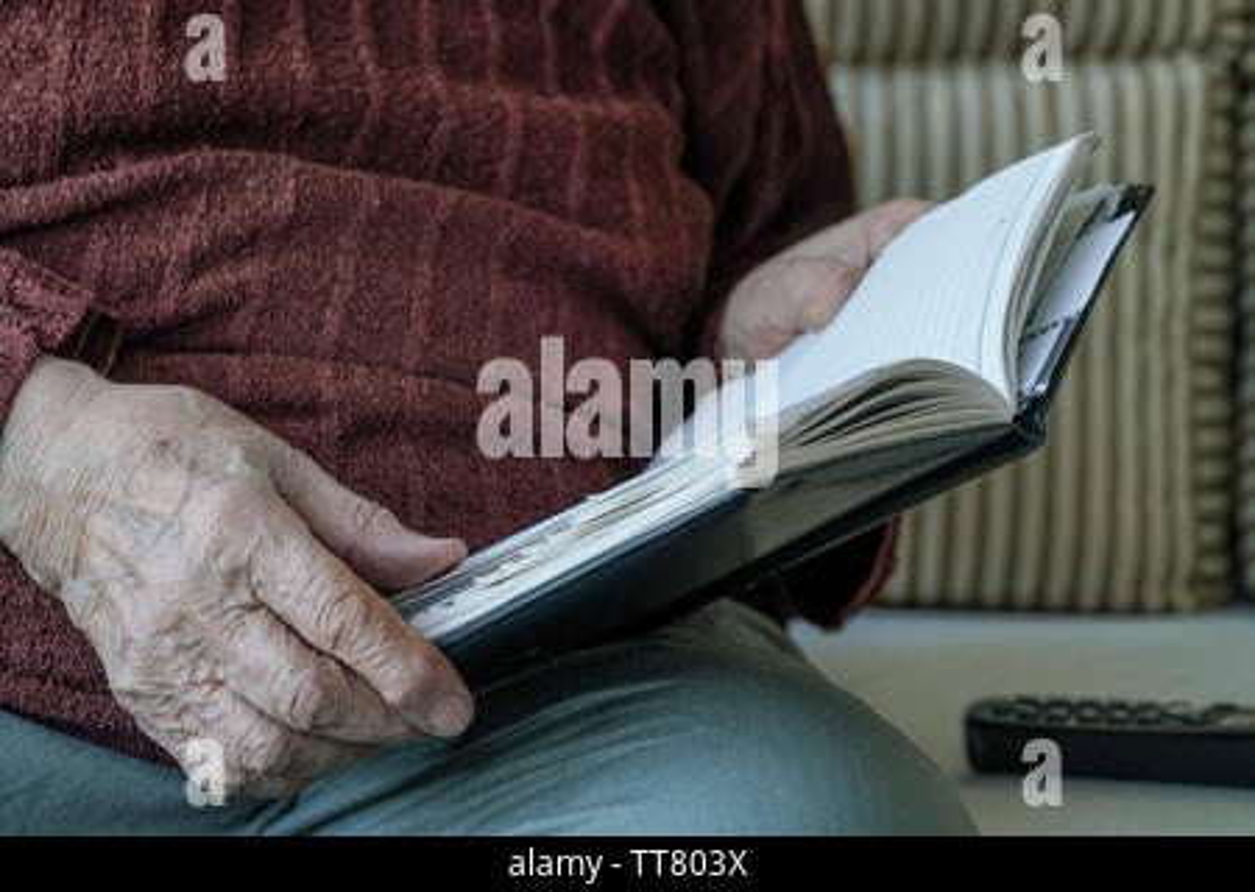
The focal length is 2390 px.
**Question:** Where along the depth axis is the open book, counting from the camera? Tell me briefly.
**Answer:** The estimated depth of the open book from the camera is 711 millimeters.

